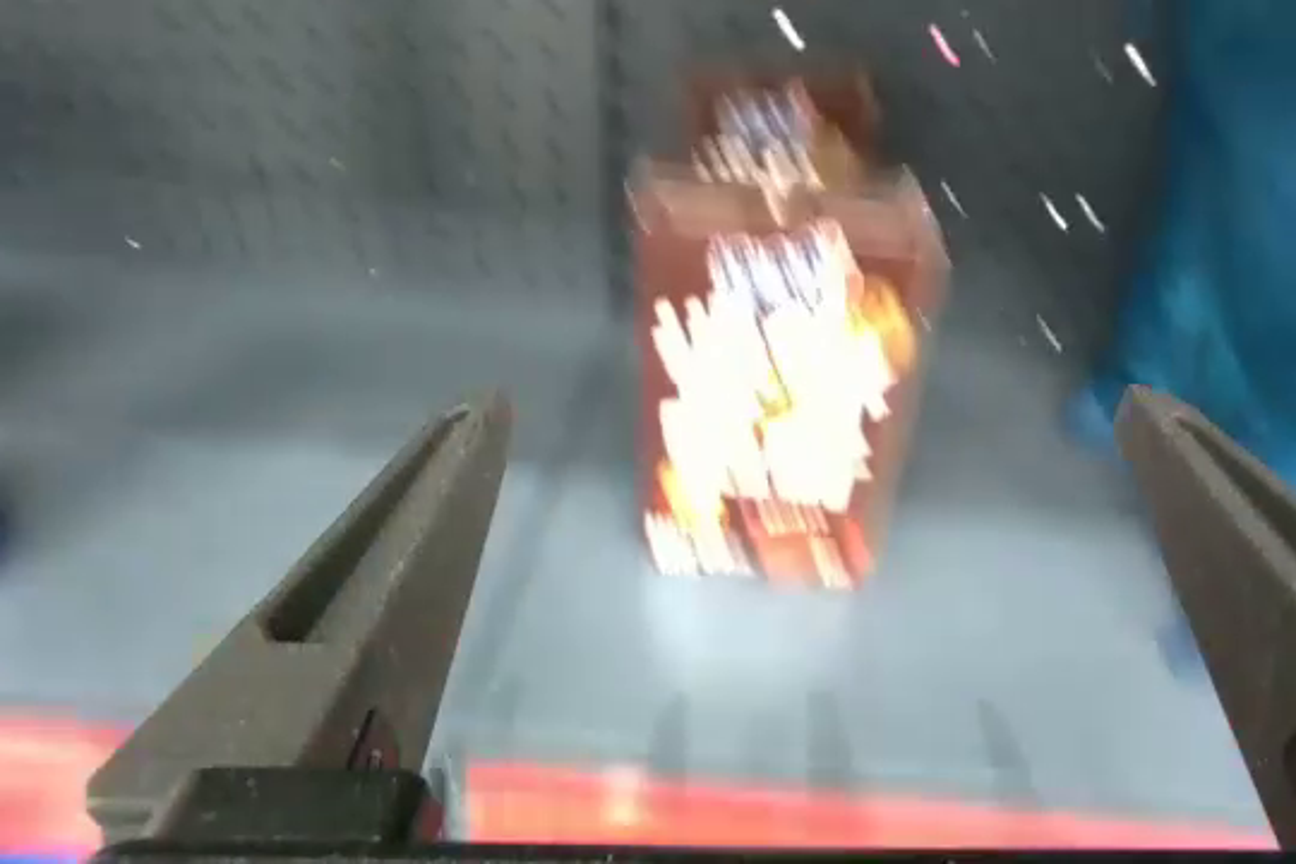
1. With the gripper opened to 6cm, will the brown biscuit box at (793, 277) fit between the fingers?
No.
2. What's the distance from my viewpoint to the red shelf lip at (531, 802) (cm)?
24.5
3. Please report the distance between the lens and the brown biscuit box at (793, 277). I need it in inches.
9.4
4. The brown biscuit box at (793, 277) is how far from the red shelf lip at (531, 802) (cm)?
18.4
